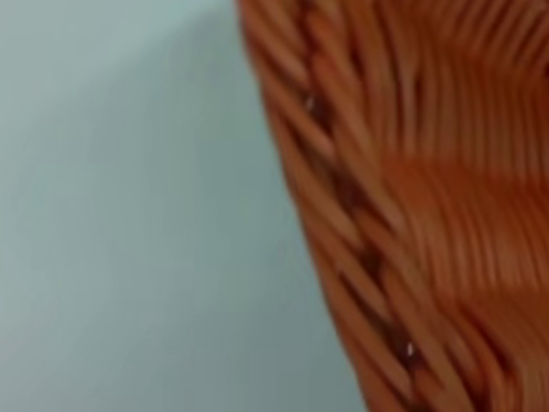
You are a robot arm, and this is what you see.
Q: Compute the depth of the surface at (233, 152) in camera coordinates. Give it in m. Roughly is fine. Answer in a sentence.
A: The surface at (233, 152) lies at roughly 0.28 m from the camera.
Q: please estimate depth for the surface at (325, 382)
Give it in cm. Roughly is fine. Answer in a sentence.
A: The distance between the lens and the surface at (325, 382) is 26 cm.
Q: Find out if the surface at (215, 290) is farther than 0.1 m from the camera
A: yep
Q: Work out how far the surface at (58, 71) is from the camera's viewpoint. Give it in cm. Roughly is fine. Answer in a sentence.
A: The surface at (58, 71) is at a depth of 30 cm.
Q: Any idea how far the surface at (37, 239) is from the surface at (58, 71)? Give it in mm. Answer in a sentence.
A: In the real scene, the surface at (37, 239) and the surface at (58, 71) are separated by 47 mm, point to point.
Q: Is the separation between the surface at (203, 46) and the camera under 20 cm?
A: nope
